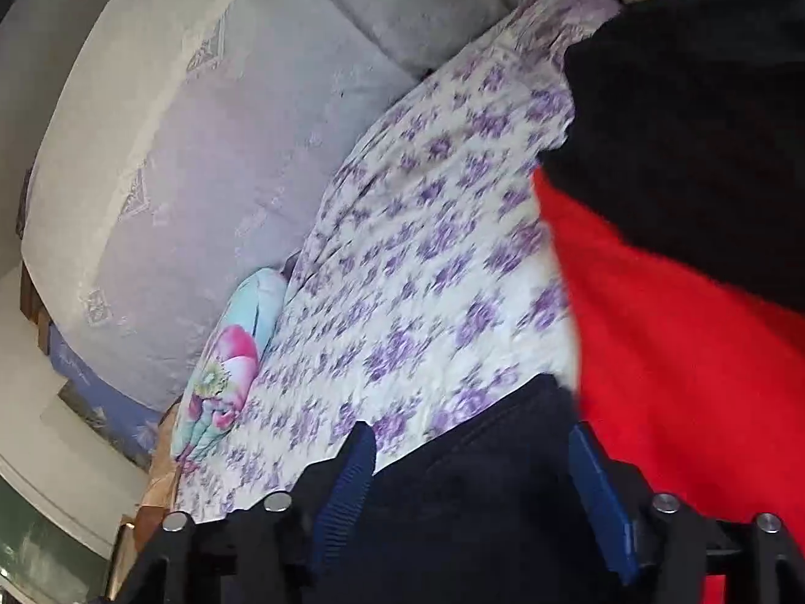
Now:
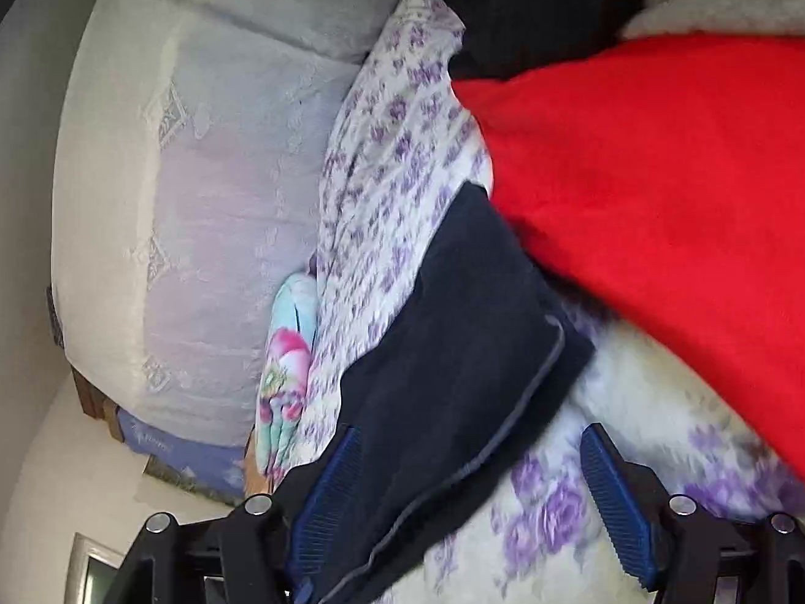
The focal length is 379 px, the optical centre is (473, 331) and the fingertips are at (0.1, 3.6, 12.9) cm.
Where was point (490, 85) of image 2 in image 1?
[603, 231]
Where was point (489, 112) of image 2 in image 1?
[593, 268]
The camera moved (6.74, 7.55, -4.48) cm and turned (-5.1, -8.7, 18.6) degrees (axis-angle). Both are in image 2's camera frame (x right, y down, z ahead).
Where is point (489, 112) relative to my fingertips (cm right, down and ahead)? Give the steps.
In image 1: (593, 268)
Lens distortion: large, but it has little effect on this depth
Without the rotation = (593, 268) rotated by (5.1, 8.7, -18.6) degrees = (628, 180)
Parallax in x = 628 - 489 = 139 px
Pixels from centre = 628 - 473 = 155 px
Depth = (focal length × move right - pixels from centre × move ahead) / parallax = (379 × 6.74 - 155 × (-4.48)) / 139 = (2554.46 - (-694.4)) / 139 = 3248.86 / 139 = 23.4 cm
Right of the camera ≈ 1.1 cm
Down from the camera ≈ -15.4 cm
Offset = (right, down, depth) - fingertips = (1.1, -15.4, 23.4) - (0.1, 3.6, 12.9) = (1.0, -19.0, 10.5) cm
Would the fingertips close on that exact spot? no
